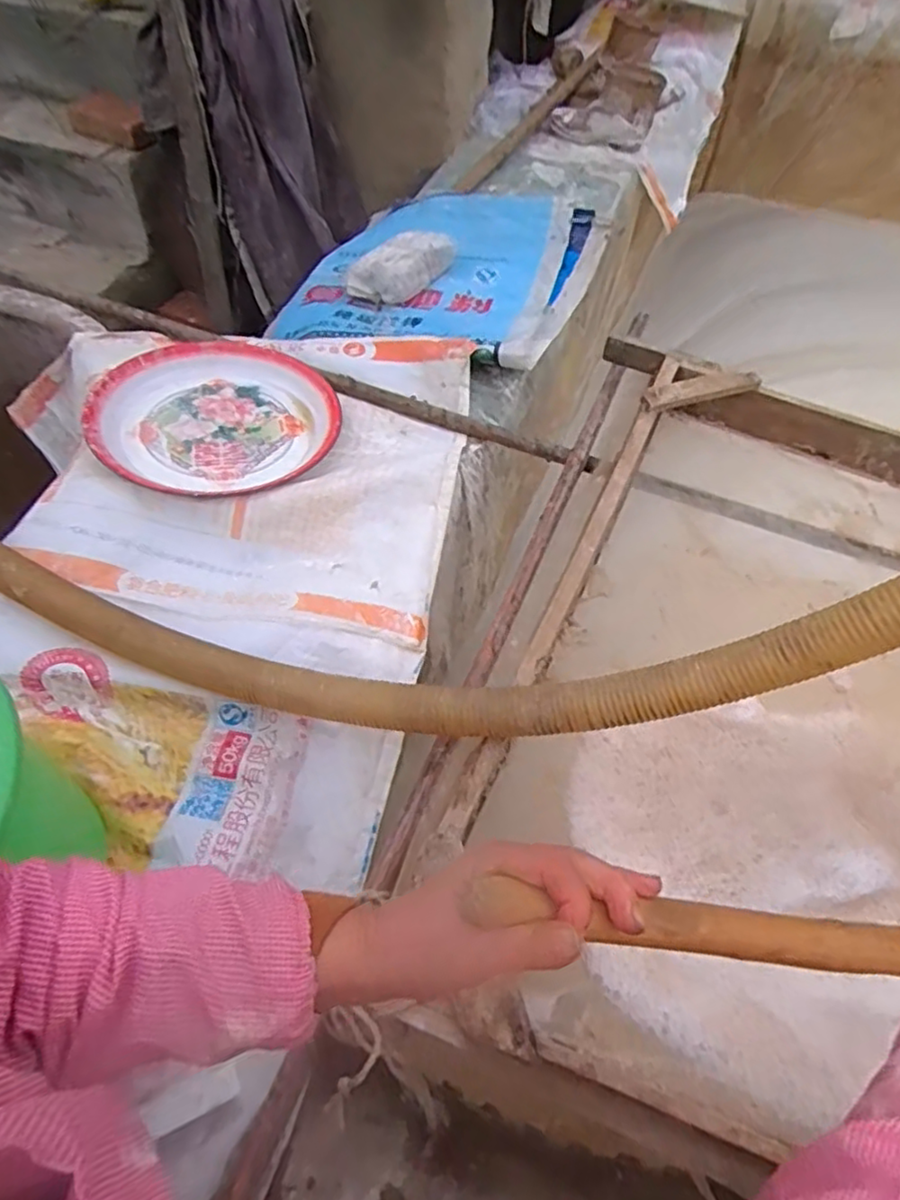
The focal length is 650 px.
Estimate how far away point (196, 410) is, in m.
0.993
